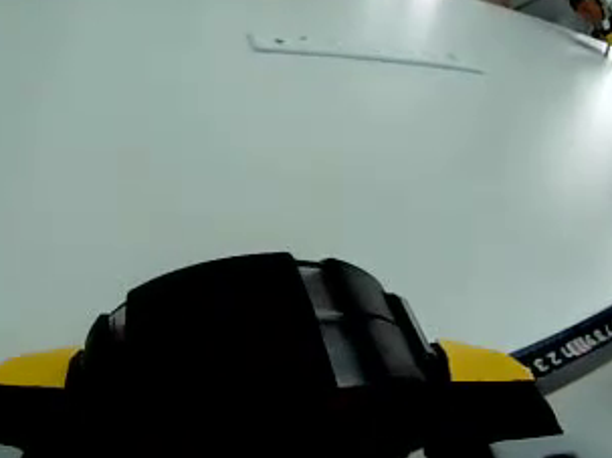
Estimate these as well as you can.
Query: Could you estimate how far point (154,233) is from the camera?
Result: It's roughly 8.0 inches from the lens.
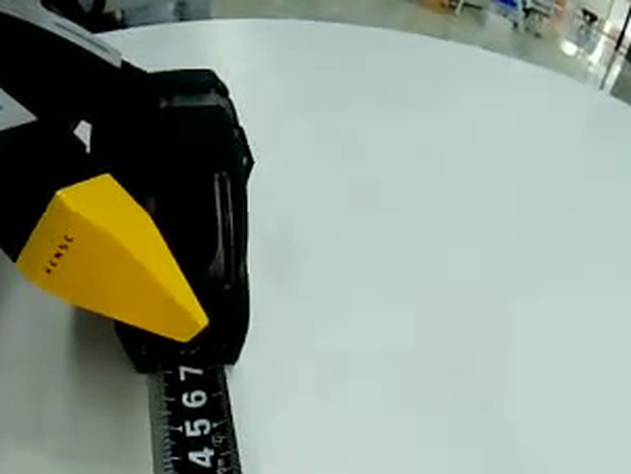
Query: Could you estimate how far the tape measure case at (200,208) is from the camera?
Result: It's roughly 4.9 inches from the lens.
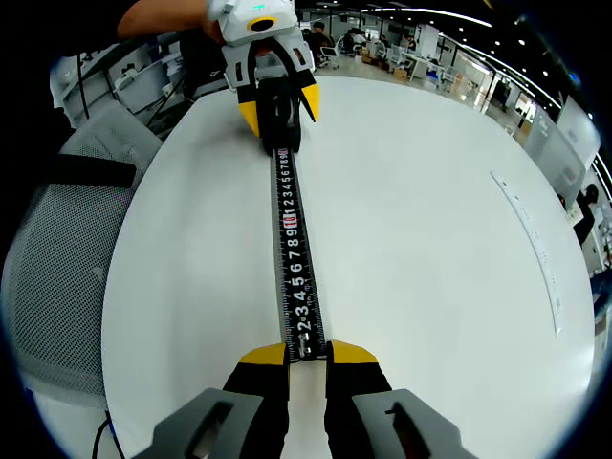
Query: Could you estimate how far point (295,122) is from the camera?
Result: It's roughly 7.6 inches from the lens.
